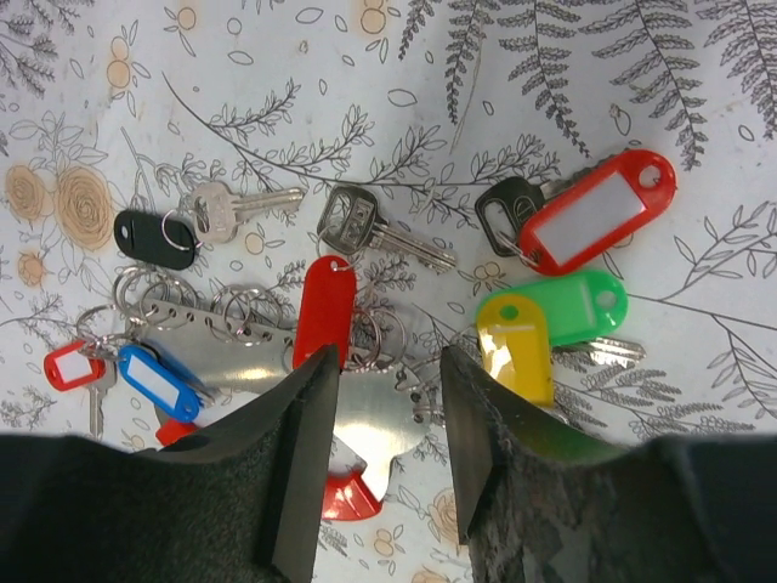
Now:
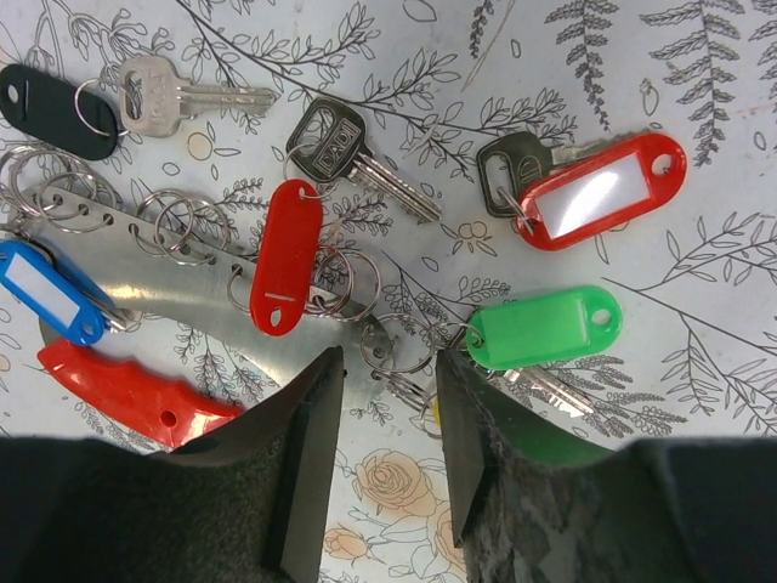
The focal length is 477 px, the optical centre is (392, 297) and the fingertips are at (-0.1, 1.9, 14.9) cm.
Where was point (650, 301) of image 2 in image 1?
[676, 309]
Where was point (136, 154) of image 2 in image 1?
[210, 259]
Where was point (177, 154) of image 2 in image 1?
[239, 253]
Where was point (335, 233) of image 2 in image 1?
[370, 295]
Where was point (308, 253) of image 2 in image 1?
[345, 316]
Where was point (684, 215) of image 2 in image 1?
[687, 219]
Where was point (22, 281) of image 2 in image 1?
[138, 376]
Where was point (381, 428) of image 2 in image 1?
[444, 467]
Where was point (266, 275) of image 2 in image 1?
[305, 339]
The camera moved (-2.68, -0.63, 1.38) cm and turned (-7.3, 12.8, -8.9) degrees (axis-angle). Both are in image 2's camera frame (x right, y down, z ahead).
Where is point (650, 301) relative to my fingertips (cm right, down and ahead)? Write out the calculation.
Same point in image 1: (676, 309)
Lens distortion: small
Corrected for the turn = (676, 309) rotated by (7.3, -12.8, 8.9) degrees = (547, 282)
Disparity in x = 547 - 650 = -103 px
Pixels from centre = 547 - 392 = 155 px
Depth = (focal length × move right - pixels from centre × move ahead) / disparity = (477 × (-2.68) - 155 × 1.38) / (-103) = (-1278.36 - 213.9) / (-103) = -1492.26 / (-103) = 14.5 cm
Right of the camera = (x - centre x) × depth / focal length = (650 - 392) × 14.5 / 477 = 7.8 cm
Down from the camera = (y - centre y) × depth / focal length = (301 - 297) × 14.5 / 477 = 0.1 cm
Offset = (right, down, depth) - fingertips = (7.8, 0.1, 14.5) - (-0.1, 1.9, 14.9) = (7.9, -1.8, -0.4) cm
Between the fingers? no
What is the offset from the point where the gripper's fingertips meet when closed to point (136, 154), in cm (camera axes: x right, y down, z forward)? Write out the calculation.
Same point in image 1: (210, 259)
Lens distortion: small
Corrected for the turn = (210, 259) rotated by (7.3, -12.8, 8.9) degrees = (83, 147)
Disparity in x = 83 - 136 = -53 px
Pixels from centre = 83 - 392 = -309 px
Depth = (focal length × move right - pixels from centre × move ahead) / disparity = (477 × (-2.68) - (-309) × 1.38) / (-53) = (-1278.36 - (-426.42)) / (-53) = -851.94 / (-53) = 16.1 cm
Right of the camera ≈ -8.8 cm
Down from the camera ≈ -4.9 cm
Offset = (right, down, depth) - fingertips = (-8.8, -4.9, 16.1) - (-0.1, 1.9, 14.9) = (-8.7, -6.8, 1.2) cm
Between the fingers? no
